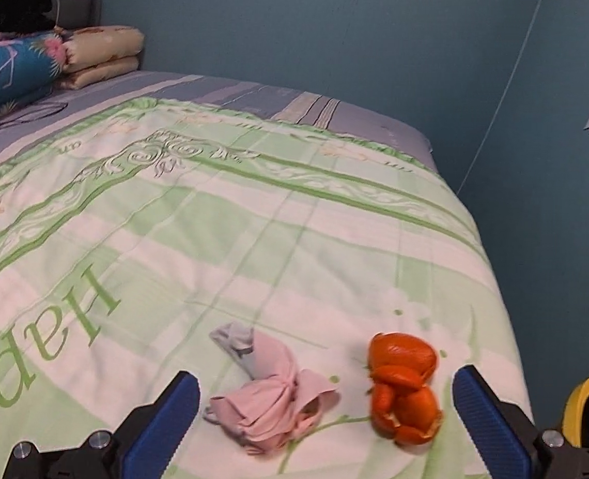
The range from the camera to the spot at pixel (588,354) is 0.437 meters.
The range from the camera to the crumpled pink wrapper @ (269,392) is 0.186 meters.
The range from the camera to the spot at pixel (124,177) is 0.452 meters.
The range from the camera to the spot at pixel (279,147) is 0.631 meters.
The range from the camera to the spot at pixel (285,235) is 0.397 meters.
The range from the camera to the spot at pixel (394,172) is 0.618 meters.
